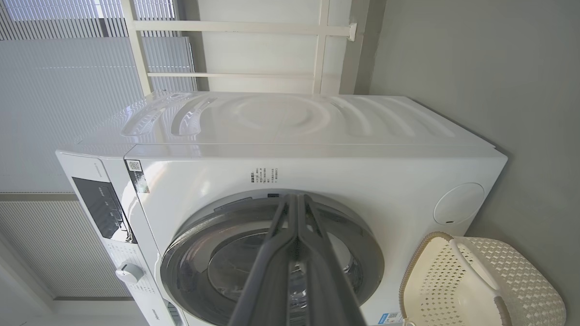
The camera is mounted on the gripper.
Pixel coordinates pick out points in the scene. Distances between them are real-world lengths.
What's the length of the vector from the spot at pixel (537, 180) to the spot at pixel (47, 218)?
214 cm
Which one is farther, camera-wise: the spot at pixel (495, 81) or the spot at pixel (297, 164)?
the spot at pixel (495, 81)
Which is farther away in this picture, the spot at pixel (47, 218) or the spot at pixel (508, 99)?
the spot at pixel (47, 218)
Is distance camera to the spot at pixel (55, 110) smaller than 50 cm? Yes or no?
no
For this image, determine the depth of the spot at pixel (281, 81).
107 cm
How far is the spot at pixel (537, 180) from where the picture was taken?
38 cm
